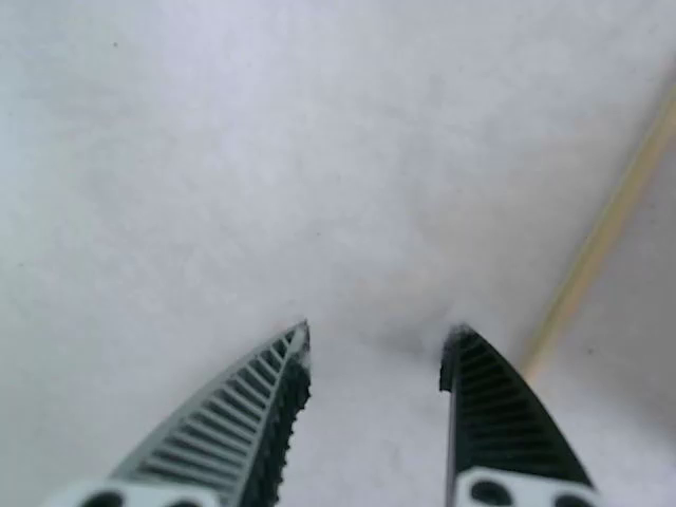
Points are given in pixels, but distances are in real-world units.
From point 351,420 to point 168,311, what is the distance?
0.194ft

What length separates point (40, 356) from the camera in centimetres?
14.0

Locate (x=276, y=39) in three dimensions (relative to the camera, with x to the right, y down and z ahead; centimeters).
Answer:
(-1.2, -5.0, 11.7)

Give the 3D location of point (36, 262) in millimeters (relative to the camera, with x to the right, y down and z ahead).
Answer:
(-81, 4, 134)

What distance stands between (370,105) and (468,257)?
0.045m

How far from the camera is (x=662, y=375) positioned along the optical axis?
124mm

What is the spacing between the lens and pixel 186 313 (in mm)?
132

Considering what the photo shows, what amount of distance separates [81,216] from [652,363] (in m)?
0.155

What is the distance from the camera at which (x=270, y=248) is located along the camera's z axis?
0.126m

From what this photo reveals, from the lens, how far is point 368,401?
0.133 m

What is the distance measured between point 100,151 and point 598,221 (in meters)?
0.127

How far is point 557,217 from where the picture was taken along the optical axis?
0.119 metres

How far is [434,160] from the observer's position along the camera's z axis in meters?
0.119

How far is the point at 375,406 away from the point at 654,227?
8.3 cm

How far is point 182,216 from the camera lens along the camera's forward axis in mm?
127

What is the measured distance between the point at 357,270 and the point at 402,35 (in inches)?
2.30

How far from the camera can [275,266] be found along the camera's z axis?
0.127 m

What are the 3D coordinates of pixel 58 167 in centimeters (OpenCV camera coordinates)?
(-7.1, -2.1, 12.8)
